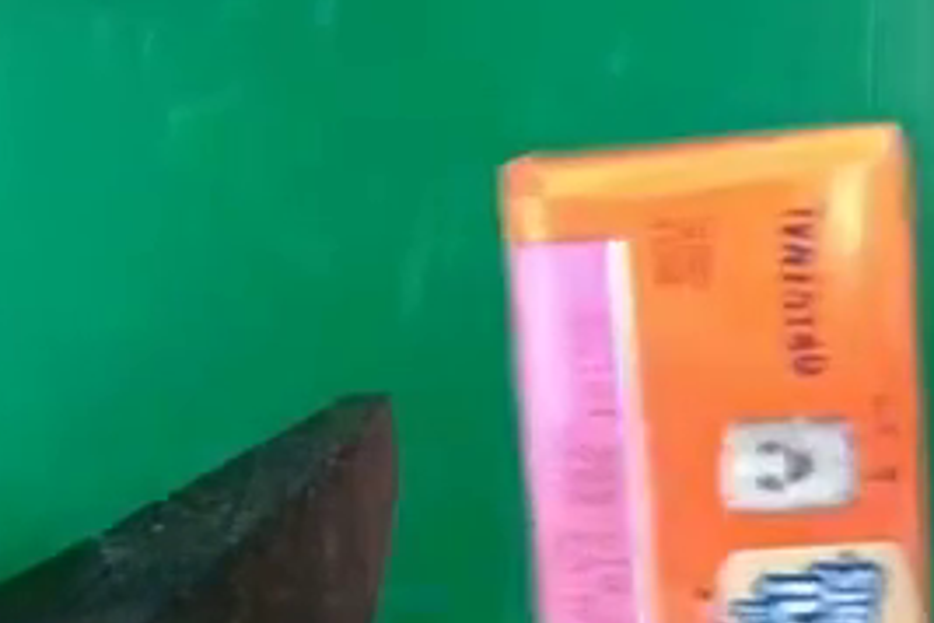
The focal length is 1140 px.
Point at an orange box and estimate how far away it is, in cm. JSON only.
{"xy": [704, 253], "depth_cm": 11.6}
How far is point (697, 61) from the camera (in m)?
0.239
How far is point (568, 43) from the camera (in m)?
0.240
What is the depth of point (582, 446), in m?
0.120
